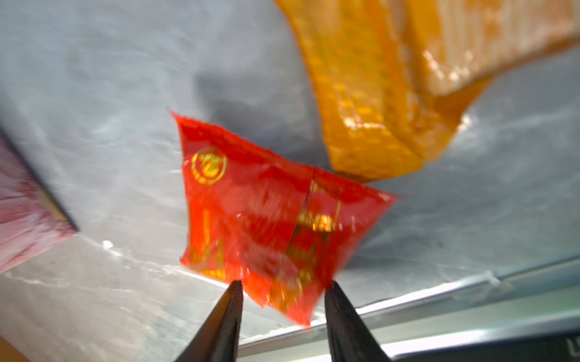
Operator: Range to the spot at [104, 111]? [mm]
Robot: About 109 mm from the camera.
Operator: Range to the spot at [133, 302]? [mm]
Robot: About 189 mm from the camera.
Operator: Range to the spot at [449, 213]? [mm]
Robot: About 78 mm from the camera.
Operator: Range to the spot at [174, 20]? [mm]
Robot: About 80 mm from the camera.
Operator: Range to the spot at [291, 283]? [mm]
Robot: About 89 mm from the camera.
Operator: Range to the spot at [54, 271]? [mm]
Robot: About 217 mm from the camera.
